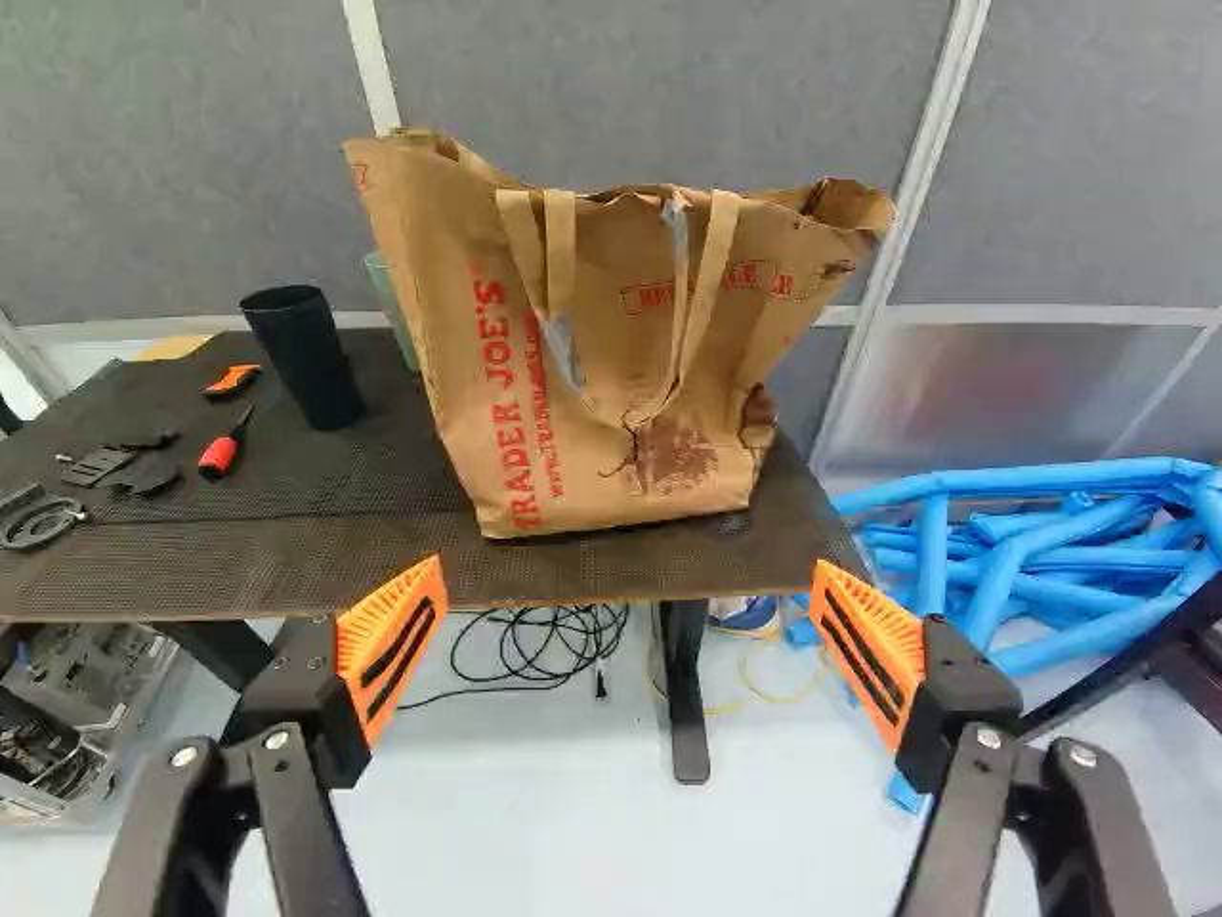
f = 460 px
1. Before I do anything, I need to know how wide the cup is.
[A] 4.2 centimeters [B] 2.2 centimeters [C] 7.8 centimeters [D] 1.2 centimeters
[C] 7.8 centimeters
2. closer one? the paper bag / the desk
[A] the paper bag [B] the desk
[A] the paper bag
3. Is it the partition or the cup that's farther from the camera?
[A] the partition [B] the cup
[A] the partition
